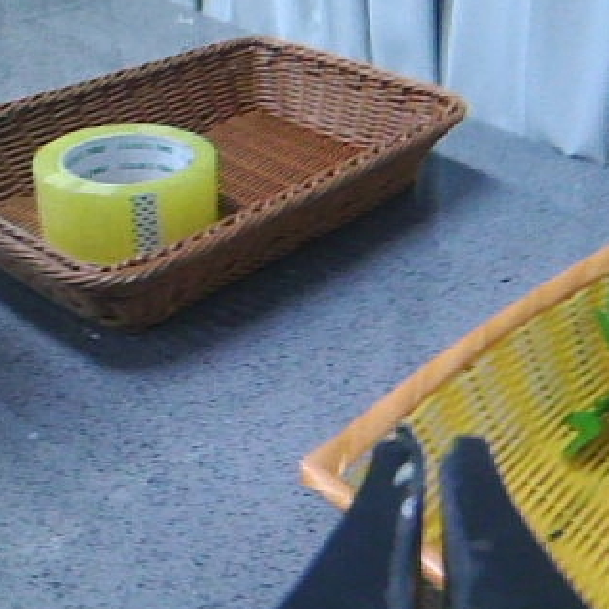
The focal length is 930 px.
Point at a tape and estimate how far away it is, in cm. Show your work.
Location: (121, 188)
Endpoints: (37, 204), (217, 180)
Span in pixels = √((217 − 37)² + (204 − 180)²) = 182 px
Physical span ≈ 10.6 cm
Depth = focal length × physical span ÷ span in pixels = 930 × 10.6 ÷ 182 = 54.2 cm
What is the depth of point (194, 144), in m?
0.61
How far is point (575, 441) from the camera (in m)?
0.46
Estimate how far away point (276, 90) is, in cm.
78.9
